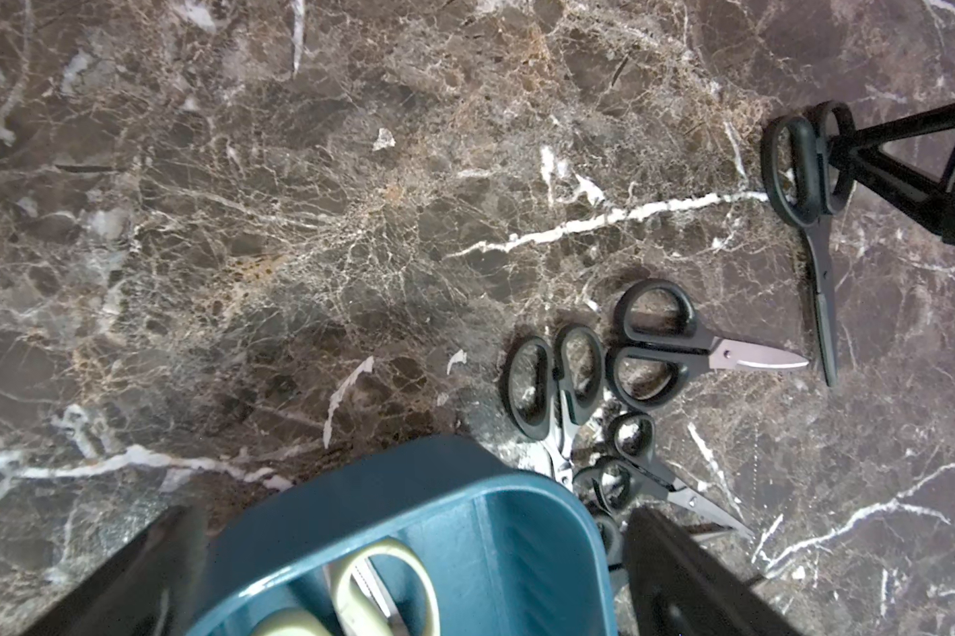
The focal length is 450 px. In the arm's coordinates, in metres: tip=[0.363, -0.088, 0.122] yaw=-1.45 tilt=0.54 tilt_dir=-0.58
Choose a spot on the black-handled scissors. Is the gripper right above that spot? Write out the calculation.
Black-handled scissors: at (809, 214)
Where the gripper would land: (321, 384)
Gap right in the image ≈ 0.297 m
Gap up in the image ≈ 0.073 m
Image right, in the arm's axes = (cos(yaw), sin(yaw)) = (cos(-1.45), sin(-1.45)) = (0.121, -0.993)
Image up, in the arm's axes = (-sin(yaw), cos(yaw)) = (0.993, 0.121)
Move = gap right × image right + gap up × image up = 0.297 × (0.121, -0.993) + 0.073 × (0.993, 0.121) = (0.108, -0.286) m
New position = tip + move = (0.363, -0.088) + (0.108, -0.286) = (0.471, -0.374) m
Distance to move = √(0.108² + (-0.286)²) = 0.306 m
Lined up (within 0.02 m)? 0.306 ≥ 0.02, so no
